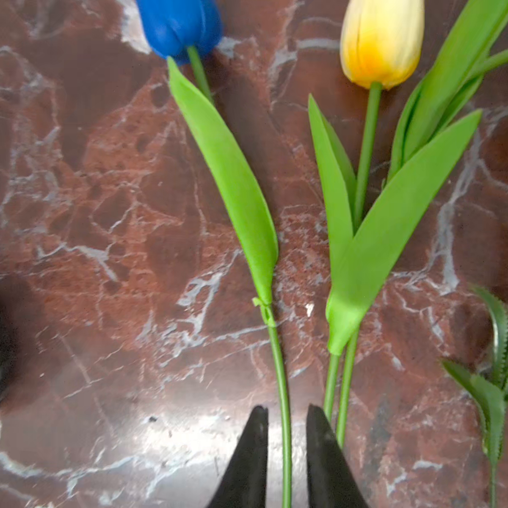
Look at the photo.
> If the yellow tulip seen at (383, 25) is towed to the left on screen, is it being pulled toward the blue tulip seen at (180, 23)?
yes
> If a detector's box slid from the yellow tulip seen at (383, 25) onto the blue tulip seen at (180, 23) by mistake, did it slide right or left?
left
